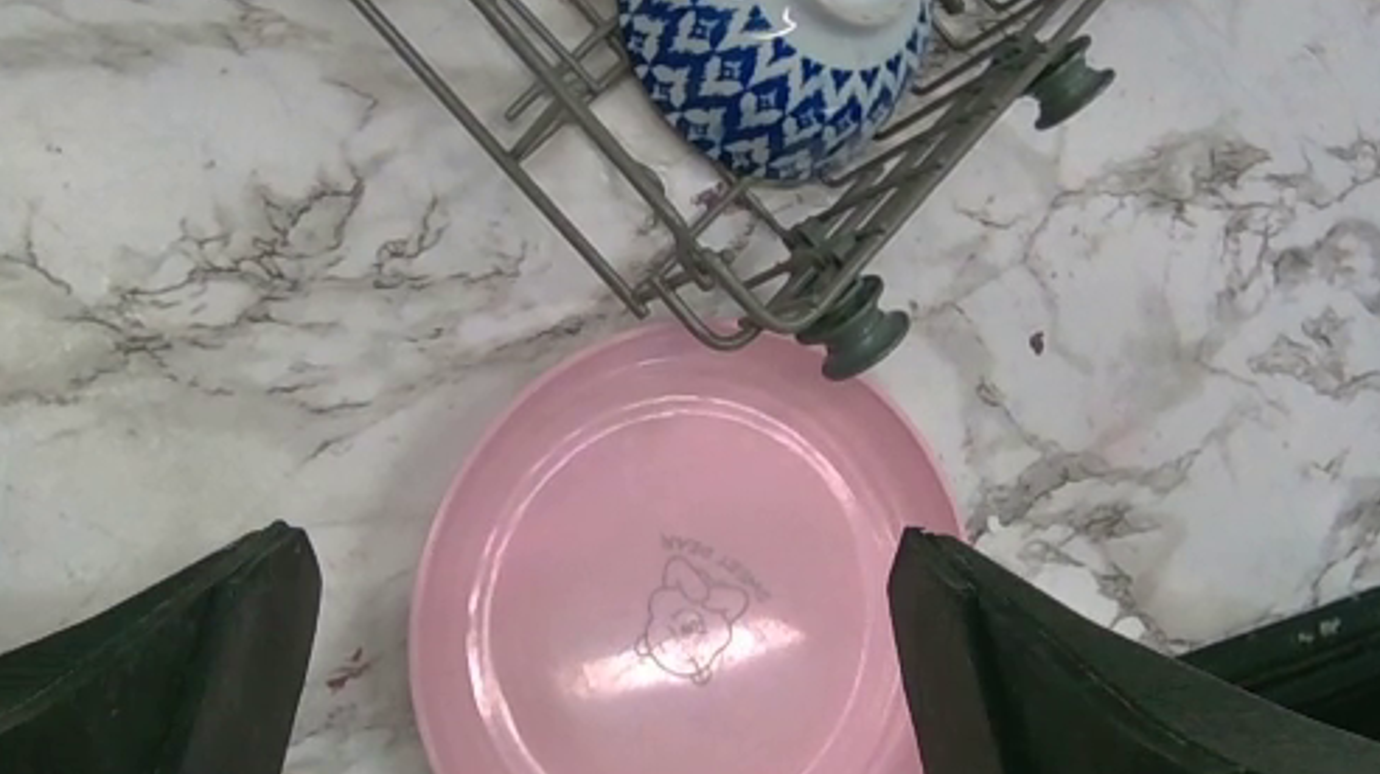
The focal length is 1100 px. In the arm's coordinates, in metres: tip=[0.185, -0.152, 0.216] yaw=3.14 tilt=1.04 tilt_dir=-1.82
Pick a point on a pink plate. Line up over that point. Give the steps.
Pink plate: pixel (663, 722)
Going straight down, the gripper lands at: (369, 556)
Gap right in the image ~ 0.098 m
Gap up in the image ~ -0.056 m
Image right, in the arm's axes = (cos(yaw), sin(yaw)) = (cos(3.14), sin(3.14)) = (-1.000, 0.002)
Image up, in the arm's axes = (-sin(yaw), cos(yaw)) = (-0.002, -1.000)
Move = gap right * image right + gap up * image up = 0.098 * (-1.000, 0.002) + (-0.056) * (-0.002, -1.000) = (-0.098, 0.056) m
Goal = tip + move = (0.185, -0.152) + (-0.098, 0.056) = (0.087, -0.096) m
Distance to move = sqrt((-0.098)**2 + 0.056**2) = 0.113 m
Lined up before the move (within 0.02 m)? 0.113 >= 0.02, so no
